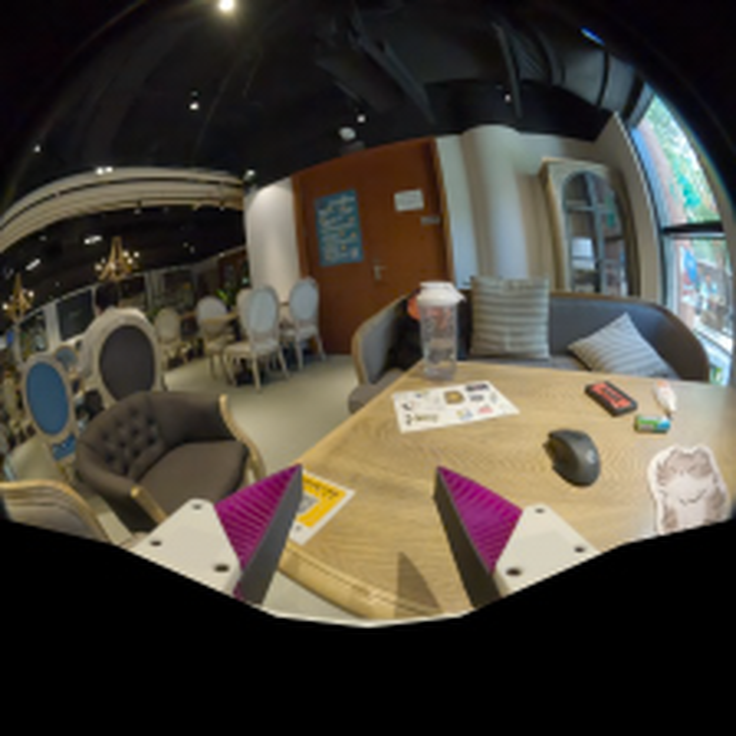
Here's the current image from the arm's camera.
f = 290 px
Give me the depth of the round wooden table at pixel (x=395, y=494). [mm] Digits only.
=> 337
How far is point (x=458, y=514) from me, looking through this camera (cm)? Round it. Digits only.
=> 10
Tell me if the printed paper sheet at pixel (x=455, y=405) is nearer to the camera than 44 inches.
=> yes
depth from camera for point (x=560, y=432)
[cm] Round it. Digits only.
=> 34
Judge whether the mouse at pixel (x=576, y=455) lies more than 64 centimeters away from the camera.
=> no
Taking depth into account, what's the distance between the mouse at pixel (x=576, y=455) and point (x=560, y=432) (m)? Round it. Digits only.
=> 0.06
